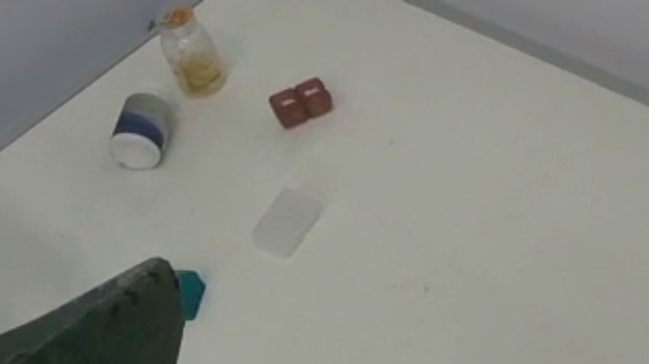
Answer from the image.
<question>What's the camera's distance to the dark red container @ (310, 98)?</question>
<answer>About 826 mm.</answer>
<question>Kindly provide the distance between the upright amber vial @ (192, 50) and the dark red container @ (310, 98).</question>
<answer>About 137 mm.</answer>
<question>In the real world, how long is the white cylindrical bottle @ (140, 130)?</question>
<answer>About 82 mm.</answer>
